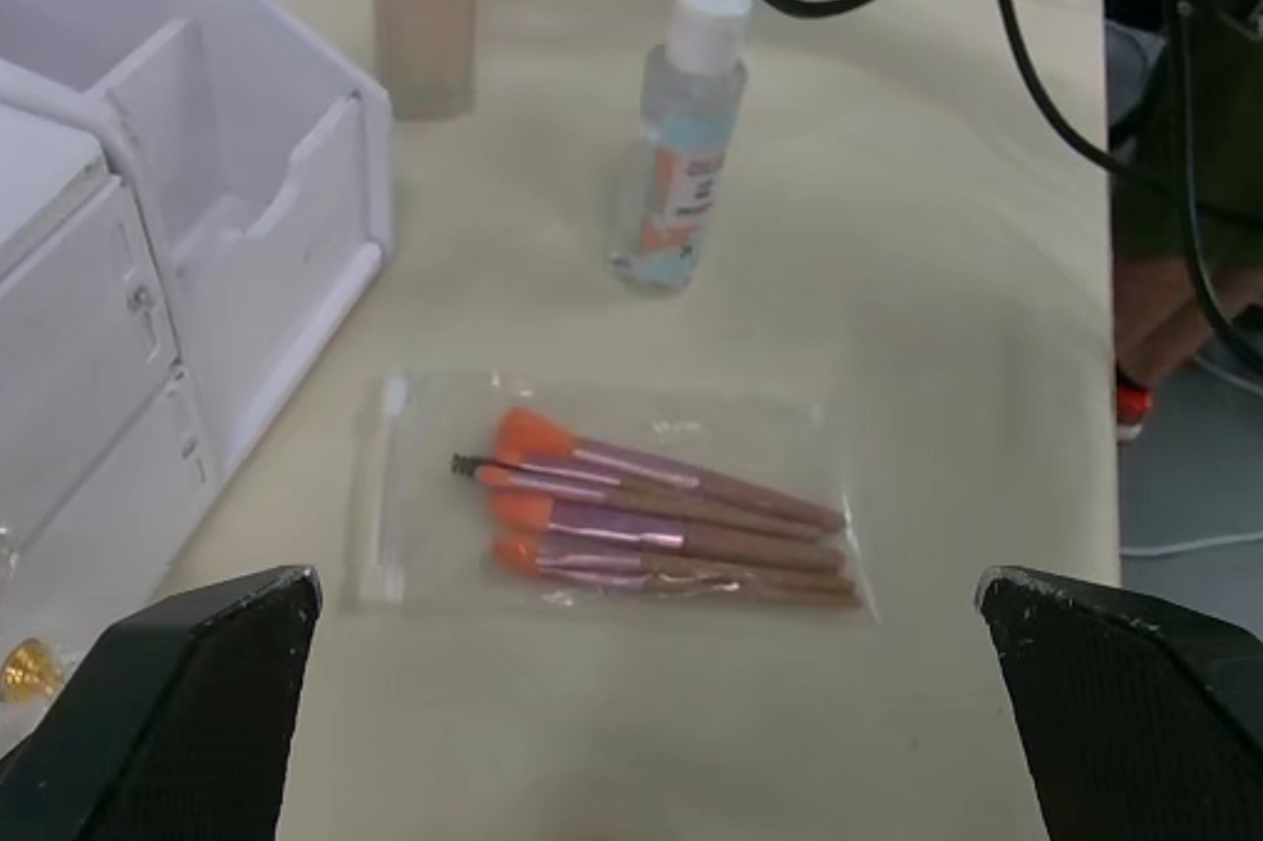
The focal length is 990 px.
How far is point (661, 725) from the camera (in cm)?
26.3
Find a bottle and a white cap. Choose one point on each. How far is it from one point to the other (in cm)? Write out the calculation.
Bottle: pixel (696, 78), depth ≈ 29.4 cm
White cap: pixel (713, 11), depth ≈ 28.5 cm
Offset across the image ≈ 1.6 cm
Depth offset = 29.4 − 28.5 = 0.9 cm
Straight-line distance = √(offset across the image² + depth offset²) = √(1.6² + 0.9²) = 1.8 cm
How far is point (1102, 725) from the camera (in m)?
0.079
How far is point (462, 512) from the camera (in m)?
0.299
